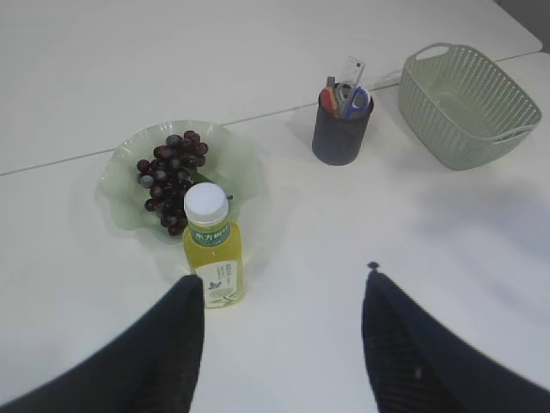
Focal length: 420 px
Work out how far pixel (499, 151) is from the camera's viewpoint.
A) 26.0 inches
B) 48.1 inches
A) 26.0 inches
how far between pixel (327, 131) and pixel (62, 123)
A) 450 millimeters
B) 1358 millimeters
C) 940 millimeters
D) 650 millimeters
A) 450 millimeters
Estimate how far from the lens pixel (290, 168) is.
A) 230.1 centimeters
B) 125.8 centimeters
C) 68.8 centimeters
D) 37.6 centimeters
C) 68.8 centimeters
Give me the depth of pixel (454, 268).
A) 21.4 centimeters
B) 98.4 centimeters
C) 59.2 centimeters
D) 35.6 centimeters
C) 59.2 centimeters
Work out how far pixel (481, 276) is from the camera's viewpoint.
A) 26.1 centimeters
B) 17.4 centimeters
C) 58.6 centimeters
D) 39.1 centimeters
C) 58.6 centimeters
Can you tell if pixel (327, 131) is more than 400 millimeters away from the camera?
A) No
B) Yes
B) Yes
